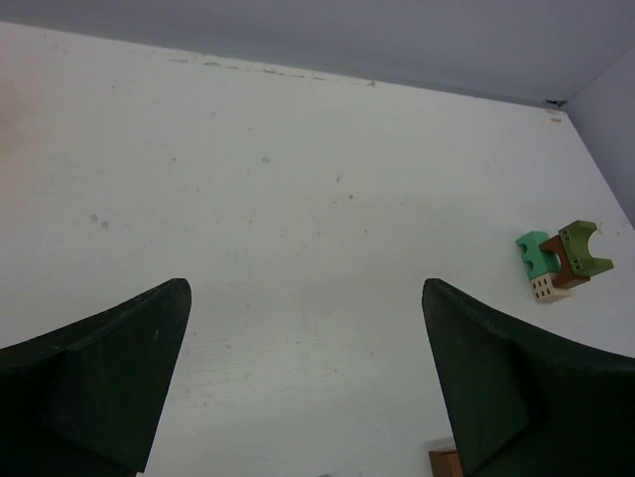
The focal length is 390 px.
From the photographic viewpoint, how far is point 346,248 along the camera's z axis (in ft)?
1.412

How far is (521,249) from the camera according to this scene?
54.0 centimetres

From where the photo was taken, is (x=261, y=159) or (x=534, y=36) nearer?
(x=261, y=159)

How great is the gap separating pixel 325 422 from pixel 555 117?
28.39 inches

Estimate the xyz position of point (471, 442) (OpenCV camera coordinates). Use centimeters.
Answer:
(4.1, 5.5, 10.5)

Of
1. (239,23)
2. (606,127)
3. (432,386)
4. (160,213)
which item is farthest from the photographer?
(606,127)

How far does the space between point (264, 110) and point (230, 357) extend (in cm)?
29.9

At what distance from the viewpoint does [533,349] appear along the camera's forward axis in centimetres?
7.9

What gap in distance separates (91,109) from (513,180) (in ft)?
1.903

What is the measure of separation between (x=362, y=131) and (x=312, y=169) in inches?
4.37

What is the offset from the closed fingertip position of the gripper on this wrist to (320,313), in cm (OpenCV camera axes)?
(0.5, 4.7, 23.7)

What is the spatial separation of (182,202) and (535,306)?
452mm

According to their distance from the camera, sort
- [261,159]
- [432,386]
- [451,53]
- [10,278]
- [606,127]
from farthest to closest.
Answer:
[606,127], [451,53], [261,159], [432,386], [10,278]

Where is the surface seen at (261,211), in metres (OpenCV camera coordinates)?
(-0.066, -0.032, 0.412)

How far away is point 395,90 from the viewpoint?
23.40 inches

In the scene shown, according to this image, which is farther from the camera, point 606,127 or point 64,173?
point 606,127

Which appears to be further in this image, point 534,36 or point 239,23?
point 534,36

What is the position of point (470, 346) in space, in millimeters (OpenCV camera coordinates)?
(40, 28, 105)

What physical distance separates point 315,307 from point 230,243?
0.105 metres

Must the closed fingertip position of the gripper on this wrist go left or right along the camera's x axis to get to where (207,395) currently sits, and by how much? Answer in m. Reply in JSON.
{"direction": "left", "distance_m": 0.087}

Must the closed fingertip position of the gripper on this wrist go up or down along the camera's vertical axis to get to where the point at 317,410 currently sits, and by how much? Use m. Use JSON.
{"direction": "down", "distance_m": 0.126}

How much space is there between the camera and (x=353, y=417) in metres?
0.351

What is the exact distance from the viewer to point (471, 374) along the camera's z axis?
0.342 ft

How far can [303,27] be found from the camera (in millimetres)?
537

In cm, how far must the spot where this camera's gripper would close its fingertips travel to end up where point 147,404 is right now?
6.1

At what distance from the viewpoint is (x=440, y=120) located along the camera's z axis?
0.601 meters

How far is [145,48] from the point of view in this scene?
456 mm
